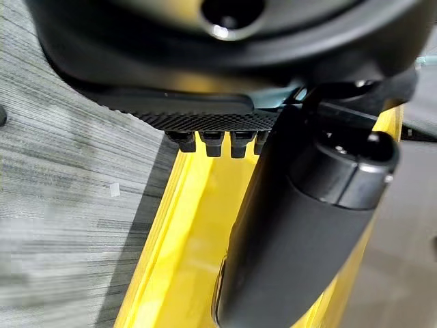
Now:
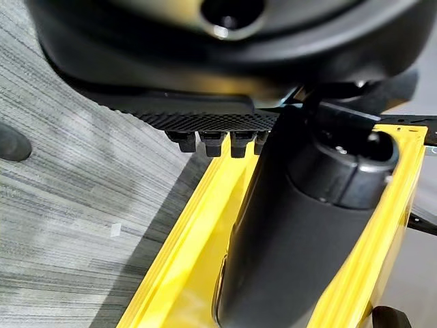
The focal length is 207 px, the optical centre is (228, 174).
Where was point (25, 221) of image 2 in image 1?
[22, 189]
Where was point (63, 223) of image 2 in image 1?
[60, 188]
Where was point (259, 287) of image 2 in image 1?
on the gripper
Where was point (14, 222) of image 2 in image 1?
[11, 191]
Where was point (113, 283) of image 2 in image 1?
[125, 240]
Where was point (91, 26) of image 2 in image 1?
on the gripper
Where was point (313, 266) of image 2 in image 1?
on the gripper
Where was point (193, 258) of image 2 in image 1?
[195, 203]
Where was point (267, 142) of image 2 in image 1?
on the gripper
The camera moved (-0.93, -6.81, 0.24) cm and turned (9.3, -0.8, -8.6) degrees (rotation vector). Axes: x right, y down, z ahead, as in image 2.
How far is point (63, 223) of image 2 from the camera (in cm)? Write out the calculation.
In image 1: (60, 188)
Lens distortion: small
Corrected for the turn = (60, 188) rotated by (-9.3, 0.8, 8.6) degrees = (60, 196)
Shift in y = 196 - 223 = -27 px
Pixels from centre = 196 - 174 = 22 px
Depth = (focal length * move down - pixels from centre * move ahead) / shift = (207 * (-6.81) - 22 * 0.24) / (-27) = (-1409.67 - 5.28) / (-27) = -1414.95 / (-27) = 52.4 cm
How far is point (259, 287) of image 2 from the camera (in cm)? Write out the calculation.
In image 1: it moves with the camera, so can't triangulate
Depth ~ 8.9 cm
